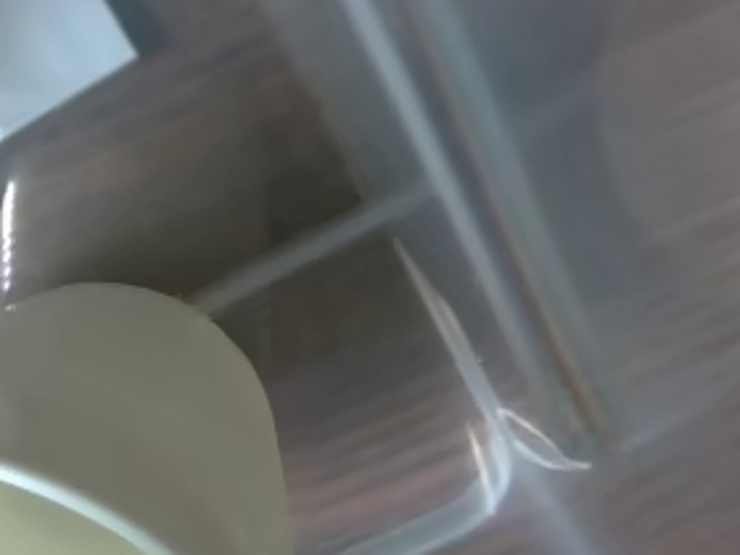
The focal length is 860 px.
From where this photo was taken, how far away is pixel (321, 231)? Reply in plain English.
The distance from the camera to pixel (321, 231) comes out to 16.0 cm.

Who's farther from the camera here, pixel (397, 500) or pixel (675, 112)? Reply in plain English.
Between pixel (397, 500) and pixel (675, 112), the more distant from the lens is pixel (397, 500).

Pixel (675, 112) from pixel (260, 104), distance? Reply in plain English.
Pixel (260, 104) lies at a distance from pixel (675, 112) of about 7.4 cm.

please estimate depth for pixel (101, 255)
Reply in plain English.
Pixel (101, 255) appears at a camera distance of 15.6 cm.

How far from the camera would you say pixel (260, 104) is? Reply in plain English.
Pixel (260, 104) sits 15.0 cm from the camera.

